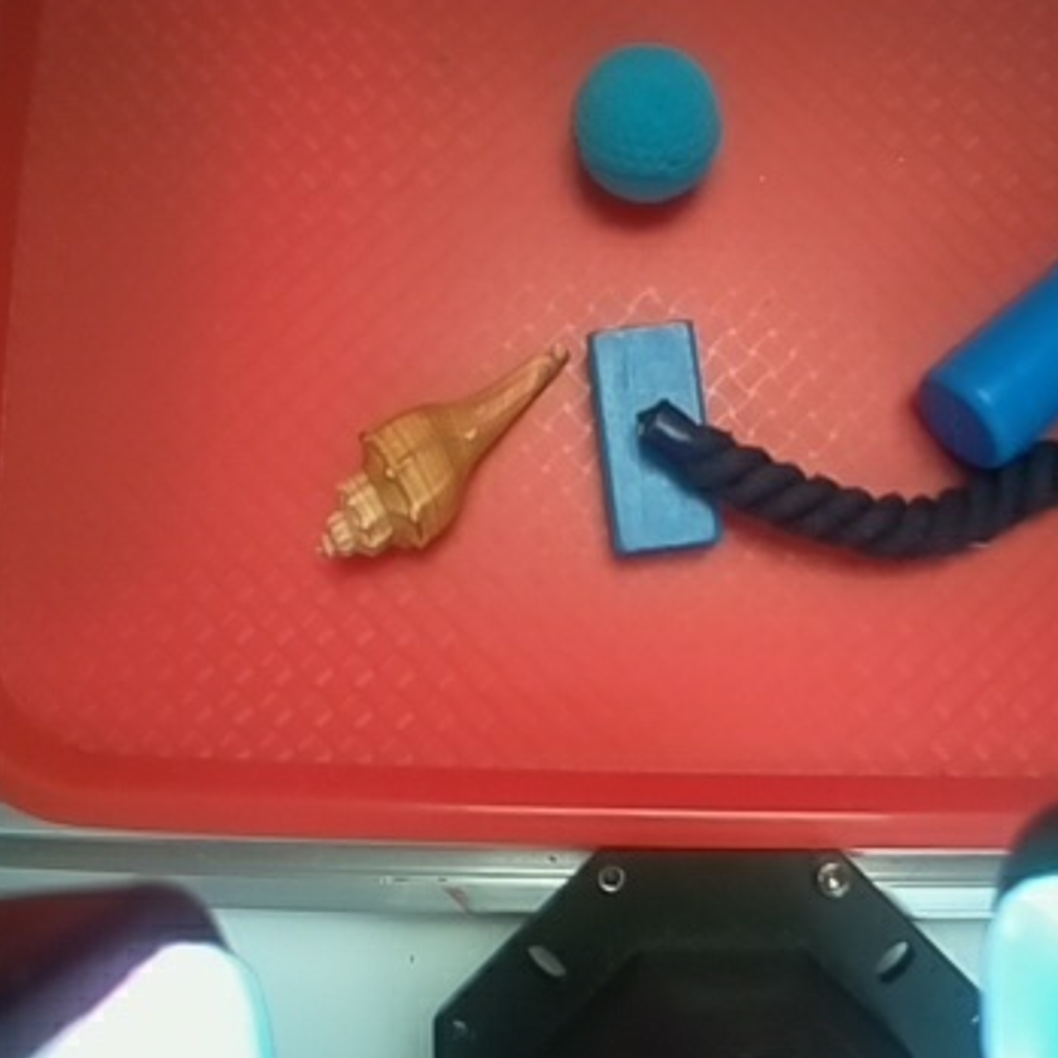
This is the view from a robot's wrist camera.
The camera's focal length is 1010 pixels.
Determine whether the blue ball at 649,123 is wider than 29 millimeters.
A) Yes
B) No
A)

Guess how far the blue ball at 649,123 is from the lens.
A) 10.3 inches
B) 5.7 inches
A)

